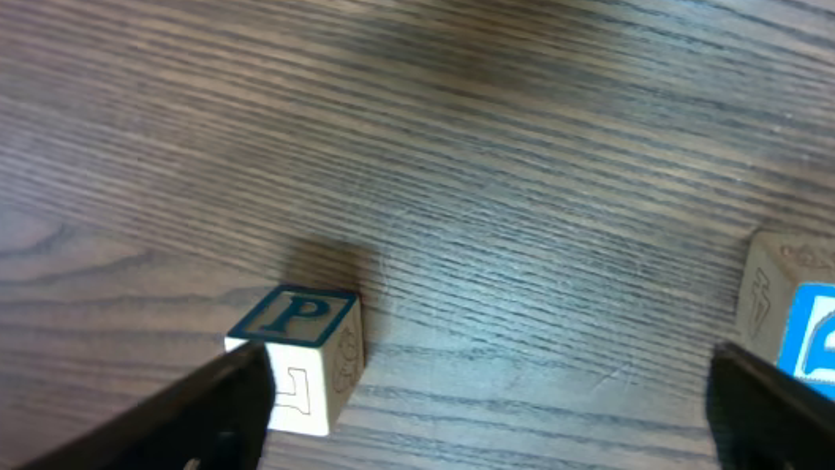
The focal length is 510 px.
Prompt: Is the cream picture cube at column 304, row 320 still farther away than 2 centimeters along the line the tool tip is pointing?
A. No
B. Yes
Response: B

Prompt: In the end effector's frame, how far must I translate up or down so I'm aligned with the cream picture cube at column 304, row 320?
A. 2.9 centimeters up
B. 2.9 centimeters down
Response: B

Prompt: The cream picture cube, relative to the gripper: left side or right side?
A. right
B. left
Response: B

